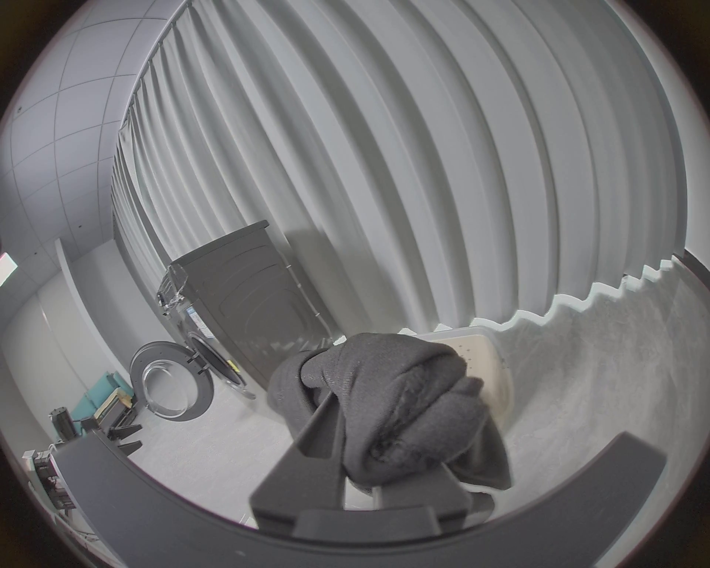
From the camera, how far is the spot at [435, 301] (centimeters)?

88.2 centimeters

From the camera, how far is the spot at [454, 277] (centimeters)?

72.7 centimeters

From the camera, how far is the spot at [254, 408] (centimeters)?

86.0 centimeters

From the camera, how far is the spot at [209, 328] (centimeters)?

45.4 centimeters

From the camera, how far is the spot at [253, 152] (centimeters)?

71.9 centimeters

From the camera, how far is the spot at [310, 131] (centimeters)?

66.0 centimeters

